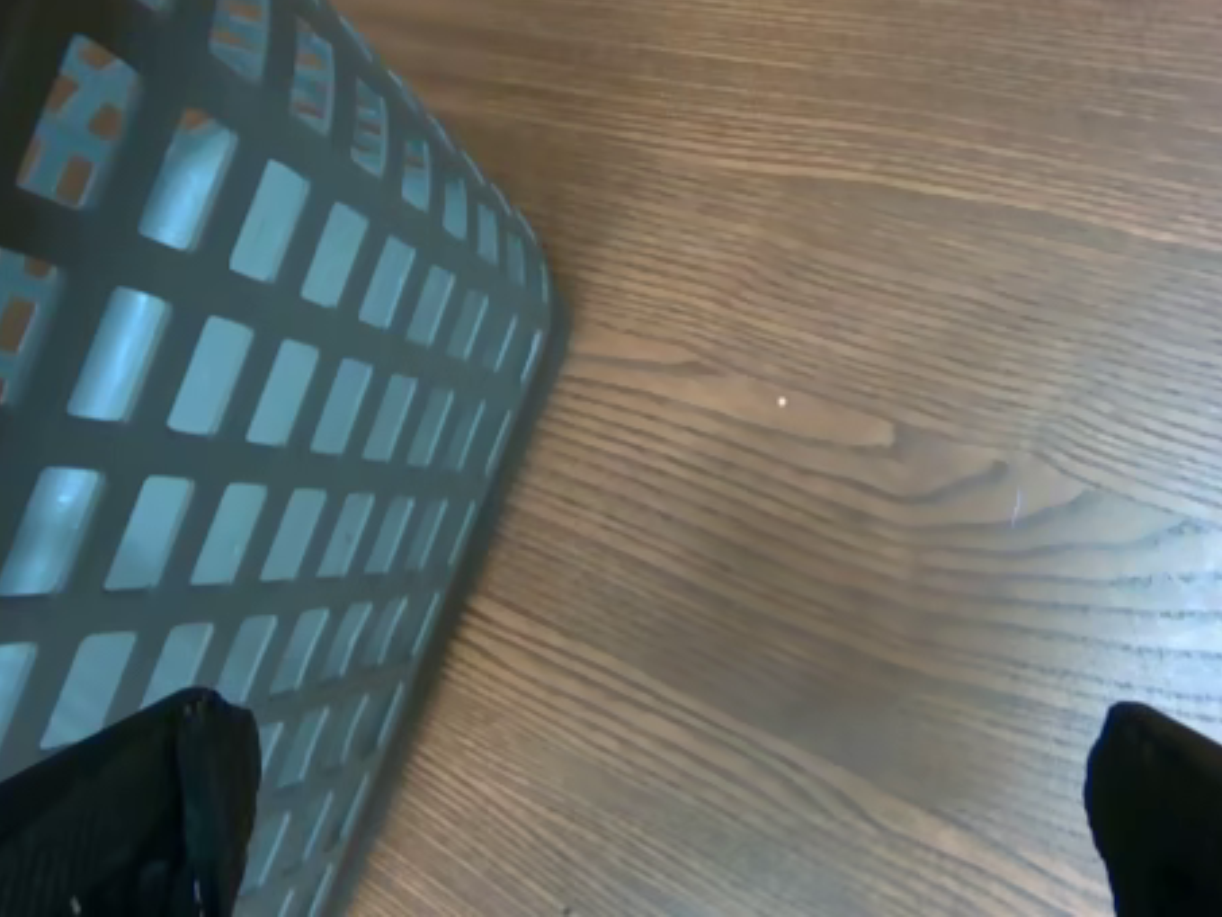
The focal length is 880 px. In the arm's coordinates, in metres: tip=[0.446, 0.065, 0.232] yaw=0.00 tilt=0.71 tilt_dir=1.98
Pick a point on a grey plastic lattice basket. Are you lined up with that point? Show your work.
Grey plastic lattice basket: pixel (184, 314)
Going straight down, the gripper lands at: (870, 641)
Error right in the image: about -0.115 m
Error up in the image: about 0.071 m
Image right, in the arm's axes = (cos(yaw), sin(yaw)) = (cos(0.00), sin(0.00)) = (1.000, 0.000)
Image up, in the arm's axes = (-sin(yaw), cos(yaw)) = (0.000, 1.000)
Move = error right * image right + error up * image up = -0.115 * (1.000, 0.000) + 0.071 * (0.000, 1.000) = (-0.115, 0.071) m
New position = tip + move = (0.446, 0.065) + (-0.115, 0.071) = (0.331, 0.136) m
Distance to move = sqrt((-0.115)^2 + 0.071^2) = 0.135 m
Lined up (within 0.02 m)? 0.135 >= 0.02, so no
